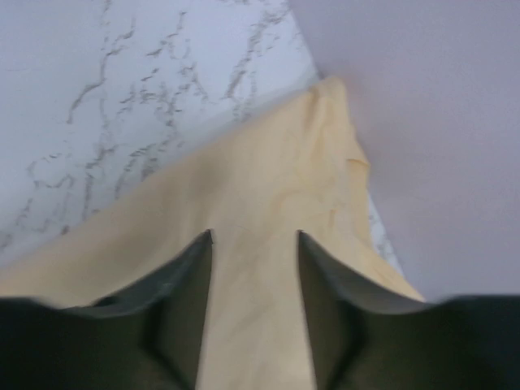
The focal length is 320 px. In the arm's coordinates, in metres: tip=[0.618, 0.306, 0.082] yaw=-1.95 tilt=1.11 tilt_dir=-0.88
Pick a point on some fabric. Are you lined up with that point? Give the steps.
Fabric: pixel (288, 174)
Spot straight below the gripper: (187, 233)
Offset right in the picture ≈ 0.075 m
Offset up in the picture ≈ 0.039 m
Picture right, in the arm's axes = (cos(yaw), sin(yaw)) = (cos(-1.95), sin(-1.95)) = (-0.370, -0.929)
Picture up, in the arm's axes = (-sin(yaw), cos(yaw)) = (0.929, -0.370)
Move = offset right × picture right + offset up × picture up = 0.075 × (-0.370, -0.929) + 0.039 × (0.929, -0.370) = (0.008, -0.084) m
Goal = tip + move = (0.618, 0.306) + (0.008, -0.084) = (0.626, 0.222) m
Distance to move = √(0.008² + (-0.084)²) = 0.084 m
Lined up (within 0.02 m)? 0.084 ≥ 0.02, so no
